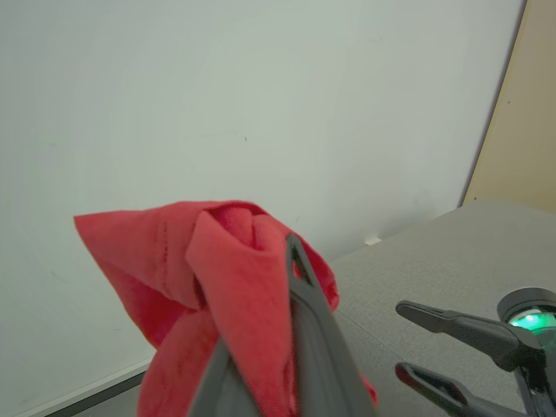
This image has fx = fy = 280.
Prompt: So how far is the surface at (x=57, y=339) from the surface at (x=90, y=152)?
A: 11.8 cm
B: 71.0 cm
C: 21.5 cm
D: 39.1 cm
Response: D: 39.1 cm

Prompt: The surface at (x=57, y=339): more than 100 cm from the lens or not?
A: Yes
B: No
Response: B: No

Prompt: For this image, determine the depth of the surface at (x=92, y=403).
A: 62.7 cm
B: 111.8 cm
Response: A: 62.7 cm

Prompt: How far is the surface at (x=123, y=152) away from the surface at (x=355, y=95)?
A: 6.9 cm
B: 30.8 cm
C: 64.9 cm
D: 14.6 cm
Response: C: 64.9 cm

Prompt: Quick one: the surface at (x=355, y=95) or the surface at (x=90, y=152), which is farther out from the camera?
A: the surface at (x=90, y=152)
B: the surface at (x=355, y=95)
Response: B: the surface at (x=355, y=95)

Prompt: How far away from the viewer does the surface at (x=60, y=369) sit?
A: 56.3 cm
B: 112.6 cm
C: 28.2 cm
Response: A: 56.3 cm

Prompt: I'd like the distance from the camera to the surface at (x=178, y=87).
A: 99.8 cm
B: 54.6 cm
Response: B: 54.6 cm

